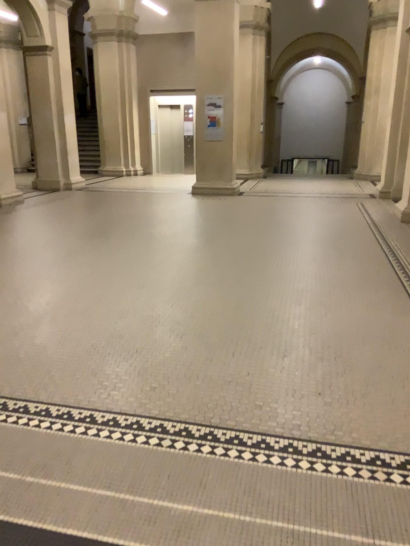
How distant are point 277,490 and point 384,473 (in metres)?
0.47

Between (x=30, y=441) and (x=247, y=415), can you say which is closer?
(x=30, y=441)

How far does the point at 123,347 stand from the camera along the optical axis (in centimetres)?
300

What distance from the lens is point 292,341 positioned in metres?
3.10

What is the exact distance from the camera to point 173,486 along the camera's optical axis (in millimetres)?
1831

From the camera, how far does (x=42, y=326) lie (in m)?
3.33

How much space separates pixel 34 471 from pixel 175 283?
2.45 meters

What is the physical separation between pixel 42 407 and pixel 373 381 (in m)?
1.84

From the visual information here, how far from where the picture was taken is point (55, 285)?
163 inches

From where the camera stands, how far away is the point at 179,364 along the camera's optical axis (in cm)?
278

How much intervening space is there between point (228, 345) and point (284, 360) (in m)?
0.39

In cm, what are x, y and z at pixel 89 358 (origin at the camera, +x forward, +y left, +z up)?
(287, 73, -58)

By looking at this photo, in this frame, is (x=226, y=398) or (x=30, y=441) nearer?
(x=30, y=441)

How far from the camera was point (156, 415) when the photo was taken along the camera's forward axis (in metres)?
2.29

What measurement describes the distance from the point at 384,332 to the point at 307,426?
4.36ft

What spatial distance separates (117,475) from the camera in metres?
1.89

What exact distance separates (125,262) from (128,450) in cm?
299

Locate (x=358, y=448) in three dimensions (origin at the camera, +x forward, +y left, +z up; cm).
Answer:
(205, -70, -82)

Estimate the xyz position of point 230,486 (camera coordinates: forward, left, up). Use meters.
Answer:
(1.83, -0.11, -0.89)

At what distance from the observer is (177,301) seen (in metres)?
3.81
